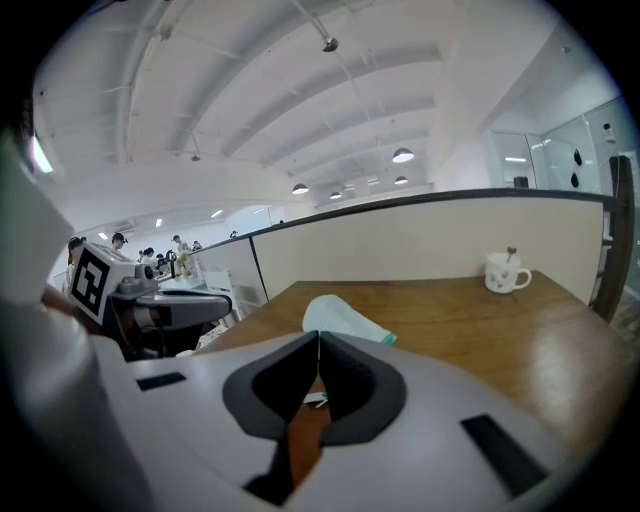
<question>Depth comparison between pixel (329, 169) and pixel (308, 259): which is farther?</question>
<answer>pixel (329, 169)</answer>
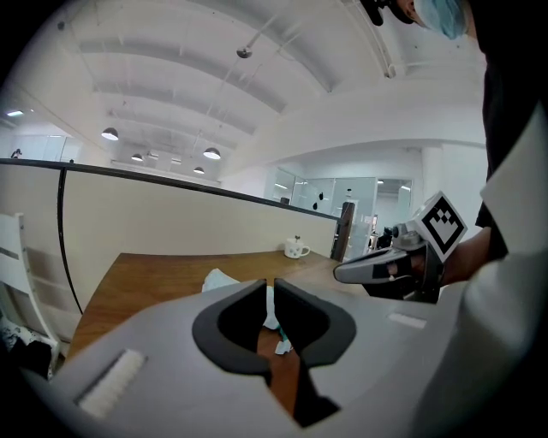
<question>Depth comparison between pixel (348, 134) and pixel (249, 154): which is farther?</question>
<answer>pixel (249, 154)</answer>
